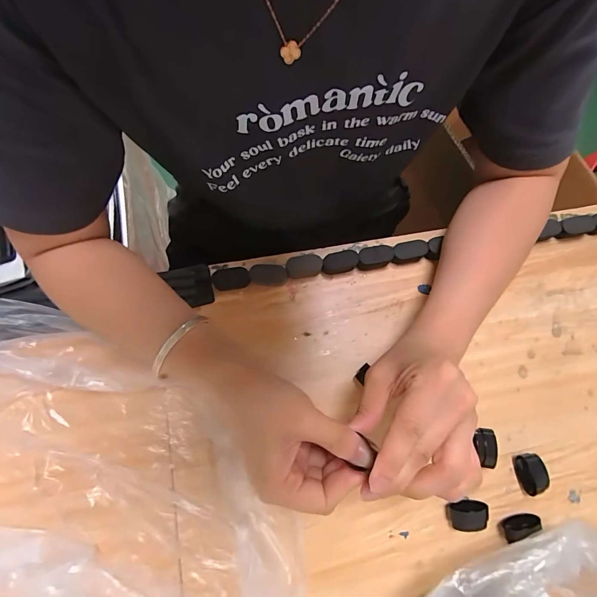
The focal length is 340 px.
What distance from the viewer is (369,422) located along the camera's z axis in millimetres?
233

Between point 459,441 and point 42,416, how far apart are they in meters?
0.357

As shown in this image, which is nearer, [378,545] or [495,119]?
[495,119]

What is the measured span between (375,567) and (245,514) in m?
0.127

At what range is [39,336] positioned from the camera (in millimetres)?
311

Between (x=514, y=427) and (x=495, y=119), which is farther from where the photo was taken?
(x=514, y=427)

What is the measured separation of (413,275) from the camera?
14.58 inches

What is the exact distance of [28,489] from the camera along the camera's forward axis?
300 mm

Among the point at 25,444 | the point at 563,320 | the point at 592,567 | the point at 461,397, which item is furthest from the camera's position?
the point at 563,320

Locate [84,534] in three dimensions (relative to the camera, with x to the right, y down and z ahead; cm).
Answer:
(-18.3, 20.2, 29.3)

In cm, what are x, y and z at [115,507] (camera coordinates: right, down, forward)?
(-16.0, 18.3, 29.9)

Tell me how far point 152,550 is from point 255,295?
24.2 cm

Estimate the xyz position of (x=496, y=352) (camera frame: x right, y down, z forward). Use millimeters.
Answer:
(206, 57, 356)

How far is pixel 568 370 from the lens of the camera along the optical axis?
0.348 meters

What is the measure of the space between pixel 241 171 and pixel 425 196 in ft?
1.850

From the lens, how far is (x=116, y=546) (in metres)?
0.292

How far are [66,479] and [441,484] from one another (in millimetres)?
313

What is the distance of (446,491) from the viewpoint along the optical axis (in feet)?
0.662

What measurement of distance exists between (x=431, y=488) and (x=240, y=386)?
0.131m

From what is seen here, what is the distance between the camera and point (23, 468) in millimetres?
306

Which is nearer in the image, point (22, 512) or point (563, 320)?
point (22, 512)

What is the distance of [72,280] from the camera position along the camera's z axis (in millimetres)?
284

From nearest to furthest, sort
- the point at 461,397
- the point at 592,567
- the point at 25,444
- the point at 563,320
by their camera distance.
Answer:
1. the point at 461,397
2. the point at 592,567
3. the point at 25,444
4. the point at 563,320
